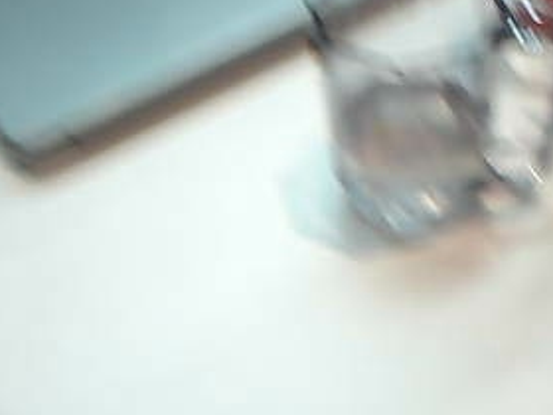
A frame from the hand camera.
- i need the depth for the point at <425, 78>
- Maybe 13 inches.
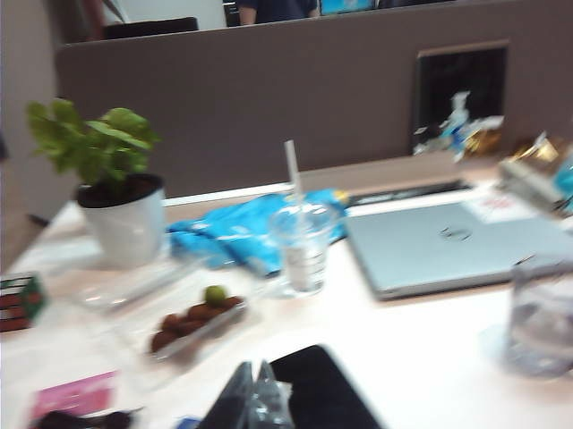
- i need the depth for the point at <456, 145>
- Maybe 37 inches.
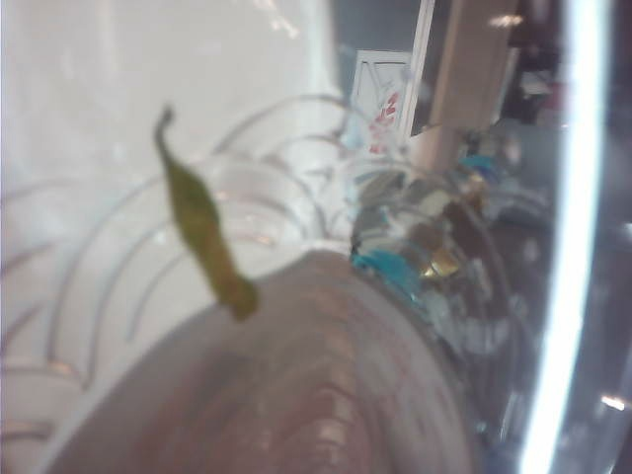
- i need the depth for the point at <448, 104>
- Maybe 21 inches.
